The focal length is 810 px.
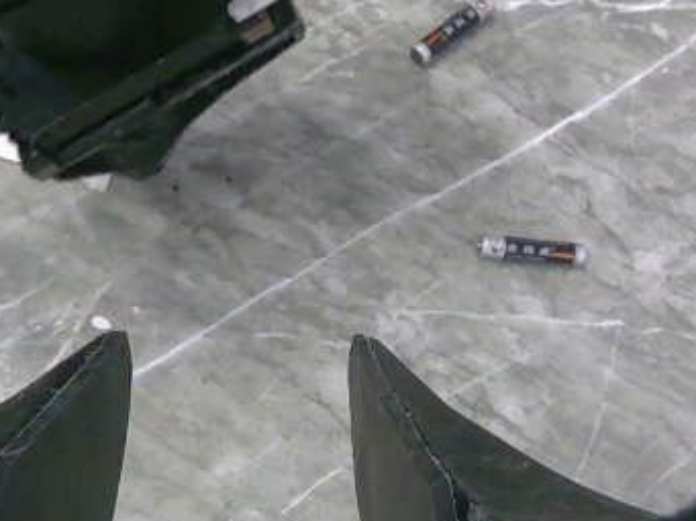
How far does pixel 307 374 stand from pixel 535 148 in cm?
13.9

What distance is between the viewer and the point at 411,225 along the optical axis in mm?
343

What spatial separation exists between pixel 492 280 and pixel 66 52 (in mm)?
197

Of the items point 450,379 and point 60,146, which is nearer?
point 60,146

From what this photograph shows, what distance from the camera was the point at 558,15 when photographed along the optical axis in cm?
37.0

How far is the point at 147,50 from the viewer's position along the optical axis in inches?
8.82

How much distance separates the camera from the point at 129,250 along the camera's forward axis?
0.33 meters

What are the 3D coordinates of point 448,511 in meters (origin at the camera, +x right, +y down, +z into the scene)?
(0.009, 0.022, 0.071)

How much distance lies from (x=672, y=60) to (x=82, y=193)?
266 mm

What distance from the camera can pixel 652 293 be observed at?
34.6 cm

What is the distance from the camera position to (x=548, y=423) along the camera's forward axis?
33.1 cm

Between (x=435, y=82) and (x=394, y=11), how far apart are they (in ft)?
0.13

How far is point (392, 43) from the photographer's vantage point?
361 mm

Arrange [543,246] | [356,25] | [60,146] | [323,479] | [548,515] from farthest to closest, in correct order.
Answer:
[356,25]
[543,246]
[323,479]
[60,146]
[548,515]

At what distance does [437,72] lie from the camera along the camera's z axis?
0.36m

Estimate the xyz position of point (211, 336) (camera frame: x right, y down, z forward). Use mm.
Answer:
(-56, 31, 326)

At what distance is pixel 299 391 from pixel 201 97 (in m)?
0.13

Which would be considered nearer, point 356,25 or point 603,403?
point 603,403

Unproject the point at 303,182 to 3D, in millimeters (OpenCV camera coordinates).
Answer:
(-20, -33, 343)

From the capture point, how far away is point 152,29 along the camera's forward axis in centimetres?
22.3

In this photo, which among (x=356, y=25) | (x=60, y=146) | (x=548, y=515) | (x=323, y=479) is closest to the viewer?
(x=548, y=515)

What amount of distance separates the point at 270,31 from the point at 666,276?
20.7 cm

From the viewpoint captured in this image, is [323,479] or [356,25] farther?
[356,25]
